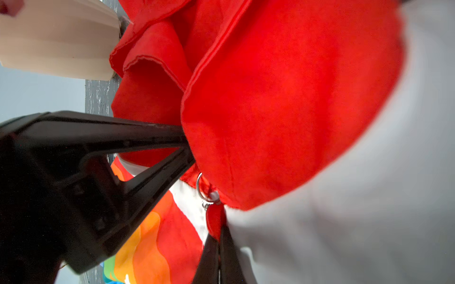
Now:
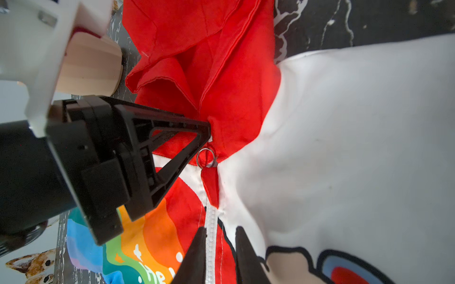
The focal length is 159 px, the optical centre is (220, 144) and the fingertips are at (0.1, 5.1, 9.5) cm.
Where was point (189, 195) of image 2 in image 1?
[185, 227]
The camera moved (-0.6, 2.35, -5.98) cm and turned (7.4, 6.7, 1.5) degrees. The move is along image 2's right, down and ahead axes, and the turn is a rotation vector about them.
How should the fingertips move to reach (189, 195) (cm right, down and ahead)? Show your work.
In image 1: (185, 227)
Lens distortion: small
With the camera's turn undone = (185, 227) rotated by (-7.4, -6.7, -1.5) degrees = (164, 260)
Shift in y = 260 - 195 = 65 px
Pixels from centre = 260 - 144 = 116 px
Depth = (focal length × move down - pixels from centre × move ahead) / shift = (159 × 2.35 - 116 × (-5.98)) / 65 = (373.65 - (-693.68)) / 65 = 1067.33 / 65 = 16.4 cm
Right of the camera ≈ -3.2 cm
Down from the camera ≈ 5.0 cm
From the fingertips = (right, down, depth) - fingertips = (-3.2, 5.0, 16.4) - (0.1, 5.1, 9.5) = (-3.3, -0.1, 6.9) cm
Is that point where the fingertips would close? no
